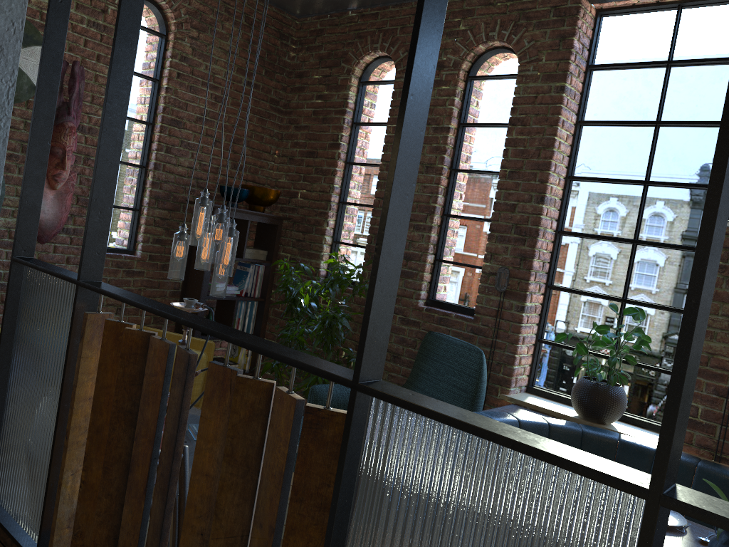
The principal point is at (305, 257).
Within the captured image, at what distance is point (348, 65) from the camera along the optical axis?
4.80m

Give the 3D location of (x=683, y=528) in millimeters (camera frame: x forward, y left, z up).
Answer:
(2512, -1519, -1084)

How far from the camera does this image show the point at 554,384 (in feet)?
12.7

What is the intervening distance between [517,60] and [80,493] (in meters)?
3.76

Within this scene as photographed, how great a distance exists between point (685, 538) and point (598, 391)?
3.30 ft

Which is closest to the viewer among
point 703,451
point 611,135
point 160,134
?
point 703,451

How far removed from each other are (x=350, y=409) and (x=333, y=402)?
3.11 metres

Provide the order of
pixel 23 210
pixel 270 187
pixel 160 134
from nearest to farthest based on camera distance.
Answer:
pixel 23 210
pixel 160 134
pixel 270 187

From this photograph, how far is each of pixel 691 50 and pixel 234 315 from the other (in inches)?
133

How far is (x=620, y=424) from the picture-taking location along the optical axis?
347 cm

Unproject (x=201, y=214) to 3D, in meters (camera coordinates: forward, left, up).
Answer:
(2.86, 0.47, 0.20)

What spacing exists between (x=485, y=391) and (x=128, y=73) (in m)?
2.88

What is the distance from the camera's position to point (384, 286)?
0.79 metres

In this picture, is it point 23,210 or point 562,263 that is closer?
point 23,210

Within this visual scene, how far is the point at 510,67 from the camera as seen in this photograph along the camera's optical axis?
4.06 m

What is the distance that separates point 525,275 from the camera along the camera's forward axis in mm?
3740

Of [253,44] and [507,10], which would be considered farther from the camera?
[253,44]

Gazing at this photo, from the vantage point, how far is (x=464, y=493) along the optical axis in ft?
2.33

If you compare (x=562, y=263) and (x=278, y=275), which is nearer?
(x=562, y=263)

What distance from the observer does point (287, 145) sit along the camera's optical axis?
517 cm

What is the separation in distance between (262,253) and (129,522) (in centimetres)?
385

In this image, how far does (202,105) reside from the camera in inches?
183

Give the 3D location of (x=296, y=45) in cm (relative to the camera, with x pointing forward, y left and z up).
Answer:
(520, 7, 176)
